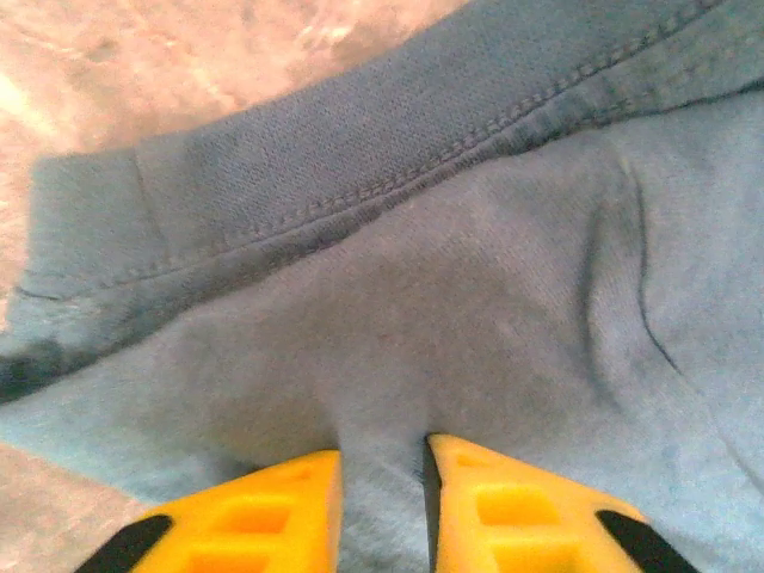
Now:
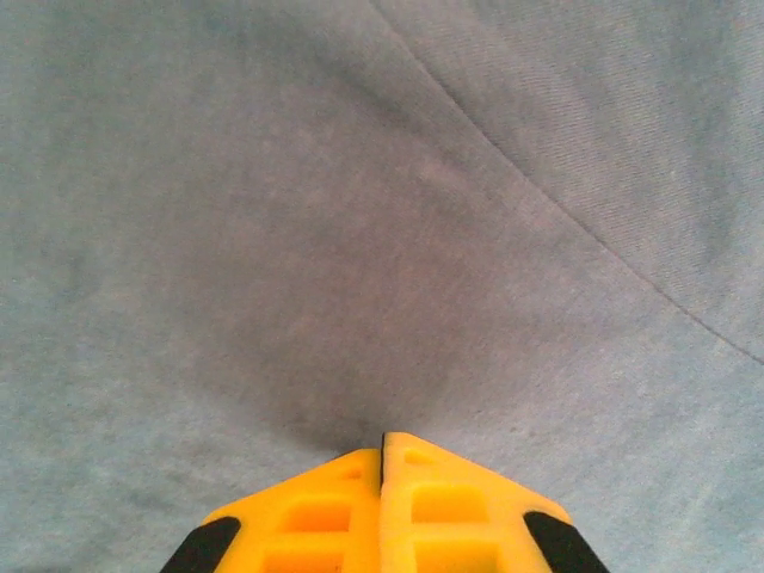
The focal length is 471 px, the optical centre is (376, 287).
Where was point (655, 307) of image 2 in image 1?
out of view
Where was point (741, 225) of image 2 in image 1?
out of view
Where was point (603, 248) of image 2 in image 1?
out of view
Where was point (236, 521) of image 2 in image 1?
on the gripper
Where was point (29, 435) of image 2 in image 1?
out of view
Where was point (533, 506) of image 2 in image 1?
on the gripper
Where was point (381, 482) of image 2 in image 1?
on the gripper
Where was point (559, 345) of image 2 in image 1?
out of view
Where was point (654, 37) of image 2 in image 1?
out of view
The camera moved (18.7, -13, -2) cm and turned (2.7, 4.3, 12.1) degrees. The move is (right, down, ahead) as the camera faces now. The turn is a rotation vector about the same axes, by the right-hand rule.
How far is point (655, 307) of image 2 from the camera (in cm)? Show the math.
Match in image 1: out of view, so can't triangulate
Estimated depth ≈ 10.2 cm
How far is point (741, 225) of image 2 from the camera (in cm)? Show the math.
Match in image 1: out of view, so can't triangulate
Estimated depth ≈ 9.9 cm
